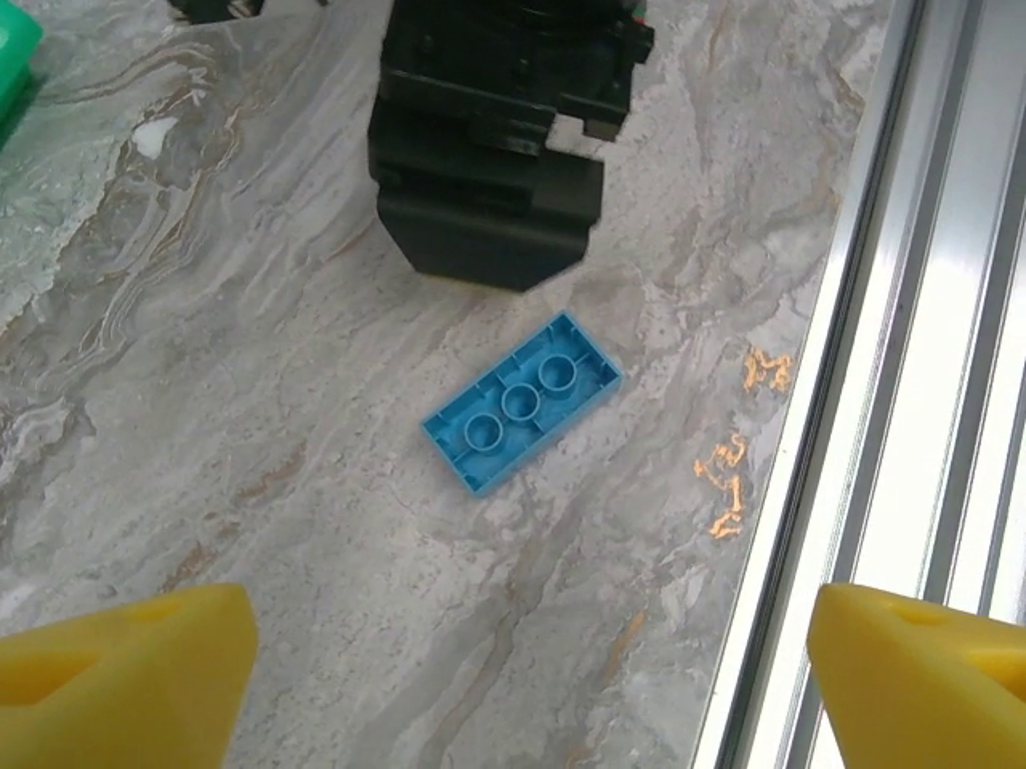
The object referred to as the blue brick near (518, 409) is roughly 6.6 cm long.
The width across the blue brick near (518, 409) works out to 3.3 cm.
